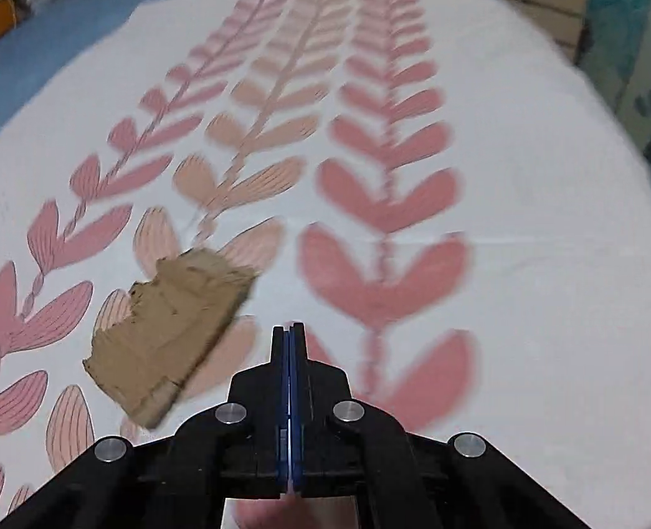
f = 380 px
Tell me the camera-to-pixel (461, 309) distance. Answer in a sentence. Pixel (461, 309) appears at a camera distance of 211 millimetres.
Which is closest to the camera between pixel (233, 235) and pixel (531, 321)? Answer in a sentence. Of pixel (531, 321) and pixel (233, 235), the one nearer the lens is pixel (531, 321).
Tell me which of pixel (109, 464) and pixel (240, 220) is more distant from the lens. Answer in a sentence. Of pixel (109, 464) and pixel (240, 220), the one with the larger depth is pixel (240, 220).
